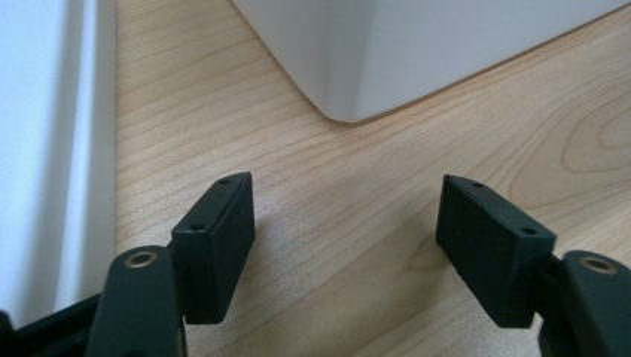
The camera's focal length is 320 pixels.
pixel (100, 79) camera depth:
12.6 centimetres
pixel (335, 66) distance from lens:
10.2 centimetres
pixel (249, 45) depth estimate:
15.5 centimetres
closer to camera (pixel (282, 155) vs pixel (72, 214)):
pixel (72, 214)
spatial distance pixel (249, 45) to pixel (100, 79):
6.5 centimetres
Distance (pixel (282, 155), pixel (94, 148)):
6.3 centimetres
